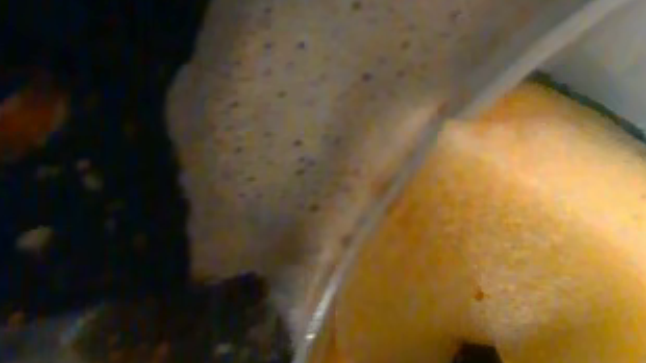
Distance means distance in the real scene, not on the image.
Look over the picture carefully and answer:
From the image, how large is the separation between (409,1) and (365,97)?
1.3 cm

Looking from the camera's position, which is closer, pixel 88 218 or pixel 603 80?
pixel 88 218

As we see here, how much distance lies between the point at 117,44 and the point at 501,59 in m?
0.057

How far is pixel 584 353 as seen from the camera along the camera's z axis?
79 mm

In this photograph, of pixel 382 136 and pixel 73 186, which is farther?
pixel 382 136

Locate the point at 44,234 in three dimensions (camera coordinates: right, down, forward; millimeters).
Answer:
(-27, 5, 73)

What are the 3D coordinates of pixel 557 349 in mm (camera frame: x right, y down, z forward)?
(28, 20, 79)

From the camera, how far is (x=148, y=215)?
3.10 inches

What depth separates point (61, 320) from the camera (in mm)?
80

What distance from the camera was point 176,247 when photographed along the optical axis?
3.27 inches

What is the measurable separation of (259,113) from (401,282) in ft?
0.084

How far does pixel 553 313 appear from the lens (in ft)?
0.256

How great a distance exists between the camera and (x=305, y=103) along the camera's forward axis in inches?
3.24

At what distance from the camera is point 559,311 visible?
0.078 meters

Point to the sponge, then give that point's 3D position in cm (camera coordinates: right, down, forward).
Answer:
[574, 295], at (2.9, 1.3, 7.7)

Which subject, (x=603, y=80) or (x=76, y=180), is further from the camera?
(x=603, y=80)

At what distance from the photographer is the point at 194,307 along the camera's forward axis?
0.297 feet

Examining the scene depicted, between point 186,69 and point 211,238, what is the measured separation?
0.076ft
